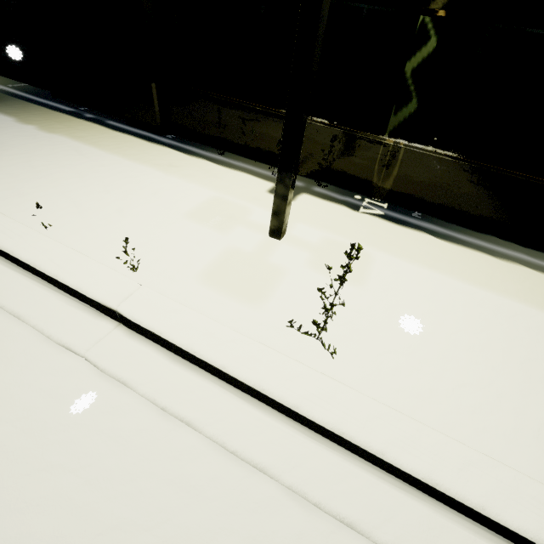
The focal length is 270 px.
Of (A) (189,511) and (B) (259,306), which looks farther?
(B) (259,306)

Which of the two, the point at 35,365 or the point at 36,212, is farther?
the point at 36,212

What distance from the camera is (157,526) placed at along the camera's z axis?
1.68m

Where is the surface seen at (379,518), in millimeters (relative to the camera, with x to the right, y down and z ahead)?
(699, 1606, 1769)

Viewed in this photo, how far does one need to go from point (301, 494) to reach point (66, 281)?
2.71 meters

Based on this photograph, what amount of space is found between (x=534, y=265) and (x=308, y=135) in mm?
3915

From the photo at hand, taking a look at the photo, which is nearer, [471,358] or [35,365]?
[35,365]

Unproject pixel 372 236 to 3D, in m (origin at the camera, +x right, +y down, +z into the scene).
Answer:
(1.44, -0.50, 3.88)

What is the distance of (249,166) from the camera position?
16.9 feet

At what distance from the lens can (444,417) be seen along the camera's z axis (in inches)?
83.4

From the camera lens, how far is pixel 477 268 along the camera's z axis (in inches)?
143

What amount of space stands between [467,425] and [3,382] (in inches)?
143

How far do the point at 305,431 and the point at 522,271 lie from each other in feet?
12.3

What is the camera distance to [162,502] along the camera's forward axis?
1.76m

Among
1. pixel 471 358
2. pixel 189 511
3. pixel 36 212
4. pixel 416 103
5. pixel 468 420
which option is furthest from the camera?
pixel 416 103

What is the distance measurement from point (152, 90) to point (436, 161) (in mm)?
5215

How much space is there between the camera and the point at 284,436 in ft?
6.74

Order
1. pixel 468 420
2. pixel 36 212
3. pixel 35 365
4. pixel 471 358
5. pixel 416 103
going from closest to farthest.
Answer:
1. pixel 468 420
2. pixel 35 365
3. pixel 471 358
4. pixel 36 212
5. pixel 416 103

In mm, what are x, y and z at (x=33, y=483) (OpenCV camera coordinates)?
(-1538, 1363, 1755)

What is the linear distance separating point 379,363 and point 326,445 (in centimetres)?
82

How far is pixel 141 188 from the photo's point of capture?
161 inches

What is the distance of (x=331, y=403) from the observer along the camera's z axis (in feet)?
6.73

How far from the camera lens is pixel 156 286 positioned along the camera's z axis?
273 centimetres
